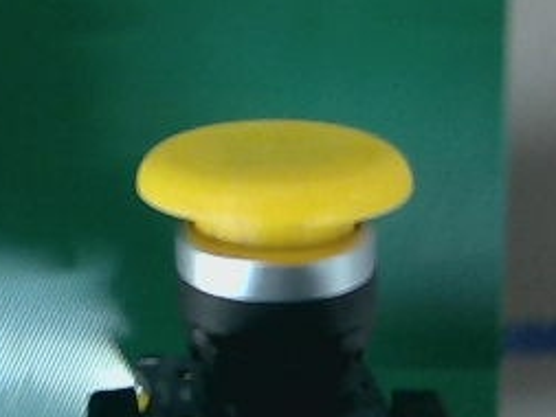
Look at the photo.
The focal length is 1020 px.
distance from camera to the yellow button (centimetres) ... 13.6
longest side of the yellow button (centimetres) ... 3.9
